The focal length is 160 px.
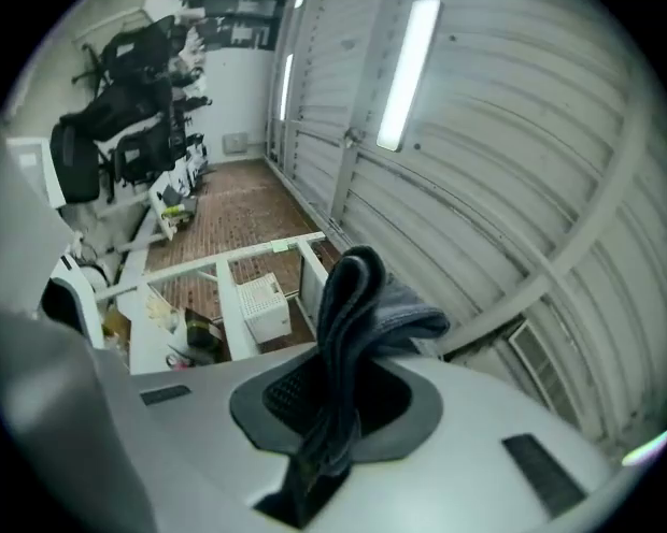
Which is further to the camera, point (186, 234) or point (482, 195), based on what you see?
point (186, 234)

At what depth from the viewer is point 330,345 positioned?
0.08 metres

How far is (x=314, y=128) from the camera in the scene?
2.13 metres

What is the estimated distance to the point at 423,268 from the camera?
139.2cm

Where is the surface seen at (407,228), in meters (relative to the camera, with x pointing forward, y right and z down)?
(1.428, 0.693, -0.360)

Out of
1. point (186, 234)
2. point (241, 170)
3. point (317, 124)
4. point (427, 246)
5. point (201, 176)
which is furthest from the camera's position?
point (241, 170)

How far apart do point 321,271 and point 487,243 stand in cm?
114.4

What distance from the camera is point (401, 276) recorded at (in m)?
1.63

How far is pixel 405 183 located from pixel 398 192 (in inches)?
4.50

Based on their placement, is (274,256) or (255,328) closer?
(255,328)

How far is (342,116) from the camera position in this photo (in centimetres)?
158.6

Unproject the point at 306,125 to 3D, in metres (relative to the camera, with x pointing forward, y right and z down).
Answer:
(2.300, -0.497, -2.487)

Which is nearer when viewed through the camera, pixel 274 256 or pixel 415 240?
pixel 415 240

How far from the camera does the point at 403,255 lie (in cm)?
154.3

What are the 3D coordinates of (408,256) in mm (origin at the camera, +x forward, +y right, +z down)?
(1501, 731, -99)

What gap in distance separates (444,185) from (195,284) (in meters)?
2.24

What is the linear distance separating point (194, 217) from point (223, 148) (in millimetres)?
3012

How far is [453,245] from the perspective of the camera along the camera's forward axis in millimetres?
1094

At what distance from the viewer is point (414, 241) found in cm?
139.7

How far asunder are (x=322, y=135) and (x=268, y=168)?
2.04 m

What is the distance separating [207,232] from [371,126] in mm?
2216

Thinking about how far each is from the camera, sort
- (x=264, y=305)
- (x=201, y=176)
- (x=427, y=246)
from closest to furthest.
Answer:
(x=264, y=305), (x=427, y=246), (x=201, y=176)

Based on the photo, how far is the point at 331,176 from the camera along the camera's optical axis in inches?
84.80
